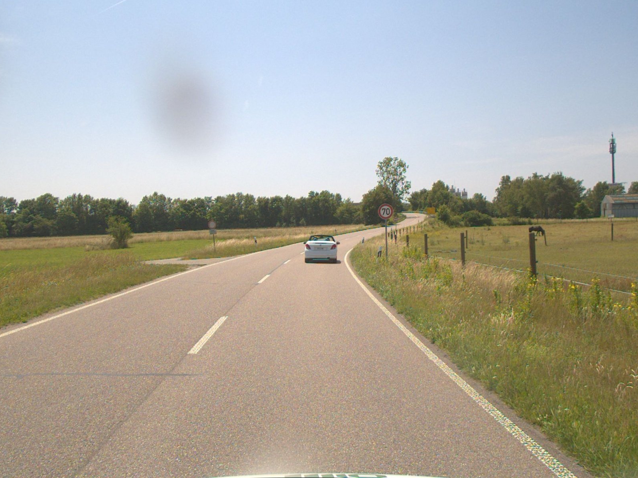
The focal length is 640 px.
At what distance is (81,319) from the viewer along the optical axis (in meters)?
11.6

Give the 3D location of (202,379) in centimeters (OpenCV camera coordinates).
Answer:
(-127, 146, 701)

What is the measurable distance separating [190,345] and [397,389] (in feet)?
11.5

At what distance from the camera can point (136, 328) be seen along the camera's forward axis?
10562mm

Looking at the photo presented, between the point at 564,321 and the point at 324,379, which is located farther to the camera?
the point at 564,321

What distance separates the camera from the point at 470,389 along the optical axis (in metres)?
6.58

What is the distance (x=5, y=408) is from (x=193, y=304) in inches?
343

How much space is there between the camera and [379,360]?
8074mm

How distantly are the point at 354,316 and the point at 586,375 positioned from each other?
19.2ft

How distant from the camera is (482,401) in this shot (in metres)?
6.25

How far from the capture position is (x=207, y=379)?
695 centimetres

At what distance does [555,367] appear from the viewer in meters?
6.79

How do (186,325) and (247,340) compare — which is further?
(186,325)

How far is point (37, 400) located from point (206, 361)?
2.40 metres

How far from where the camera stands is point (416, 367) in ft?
25.3

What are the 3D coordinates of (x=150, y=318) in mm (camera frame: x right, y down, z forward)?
(-3120, 1406, 11837)

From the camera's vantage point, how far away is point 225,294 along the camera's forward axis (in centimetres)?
1643

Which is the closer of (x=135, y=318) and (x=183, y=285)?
(x=135, y=318)

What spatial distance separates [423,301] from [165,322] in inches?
209

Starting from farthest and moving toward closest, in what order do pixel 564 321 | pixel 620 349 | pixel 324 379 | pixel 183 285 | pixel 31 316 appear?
pixel 183 285 > pixel 31 316 > pixel 564 321 > pixel 620 349 > pixel 324 379

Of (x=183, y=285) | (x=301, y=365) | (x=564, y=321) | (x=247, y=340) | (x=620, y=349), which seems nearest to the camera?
(x=301, y=365)

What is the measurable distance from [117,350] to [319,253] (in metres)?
23.8

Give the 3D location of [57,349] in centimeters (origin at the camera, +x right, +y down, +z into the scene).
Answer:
(-360, 145, 878)
